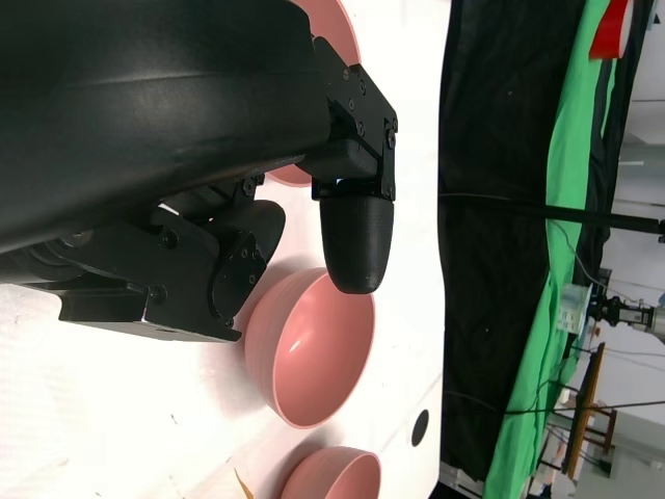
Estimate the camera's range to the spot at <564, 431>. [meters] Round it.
1.46 meters
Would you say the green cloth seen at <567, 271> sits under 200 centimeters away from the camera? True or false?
True
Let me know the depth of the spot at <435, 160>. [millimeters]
547 millimeters
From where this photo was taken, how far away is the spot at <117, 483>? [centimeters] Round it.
24 centimeters
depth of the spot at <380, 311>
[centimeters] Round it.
48 centimeters
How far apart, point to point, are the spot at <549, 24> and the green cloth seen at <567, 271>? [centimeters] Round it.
52 centimeters
